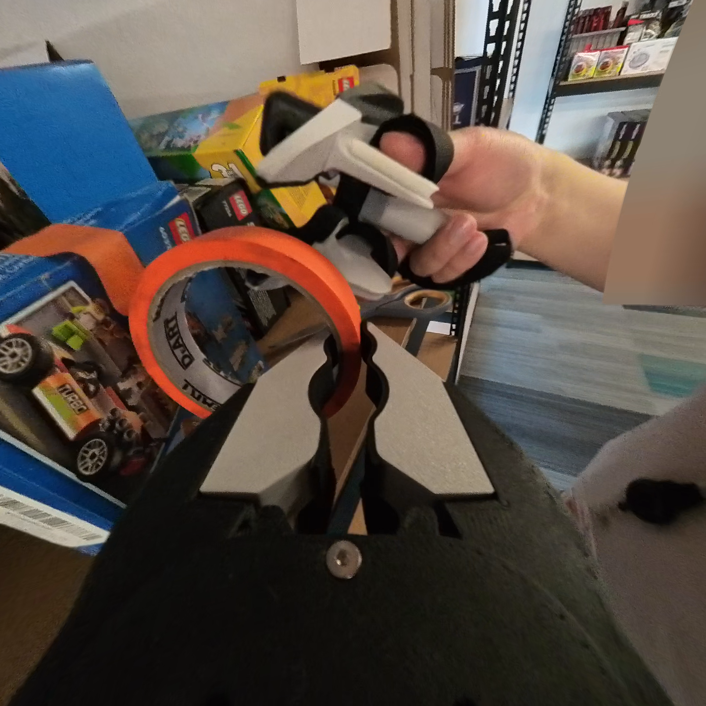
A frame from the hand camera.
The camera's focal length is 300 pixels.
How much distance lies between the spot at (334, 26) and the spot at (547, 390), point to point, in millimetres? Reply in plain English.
The distance from the spot at (334, 26) to the spot at (547, 390) is 1782 mm.
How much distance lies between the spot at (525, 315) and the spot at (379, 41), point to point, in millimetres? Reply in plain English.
The distance from the spot at (525, 315) to the spot at (379, 41) is 2134 mm.
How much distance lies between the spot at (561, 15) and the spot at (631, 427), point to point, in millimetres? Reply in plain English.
The distance from the spot at (561, 15) to the spot at (631, 427) is 2610 mm.
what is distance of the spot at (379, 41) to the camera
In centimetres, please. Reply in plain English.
The camera sees the spot at (379, 41) at a depth of 29.8 cm.
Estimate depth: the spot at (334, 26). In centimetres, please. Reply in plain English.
The camera is separated from the spot at (334, 26) by 30.1 cm.
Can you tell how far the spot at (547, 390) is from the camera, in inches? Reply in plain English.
In camera coordinates, the spot at (547, 390) has a depth of 63.5 in.
